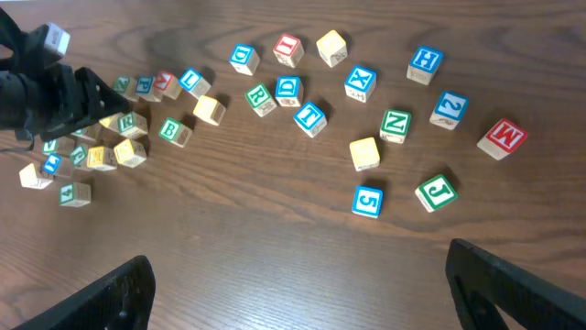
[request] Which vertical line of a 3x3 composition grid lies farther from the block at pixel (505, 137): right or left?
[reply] left
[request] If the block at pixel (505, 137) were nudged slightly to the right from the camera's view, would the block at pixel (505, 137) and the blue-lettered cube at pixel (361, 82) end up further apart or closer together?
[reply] further apart
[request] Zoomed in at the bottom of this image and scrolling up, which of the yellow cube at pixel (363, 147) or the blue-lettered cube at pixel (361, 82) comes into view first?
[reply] the yellow cube
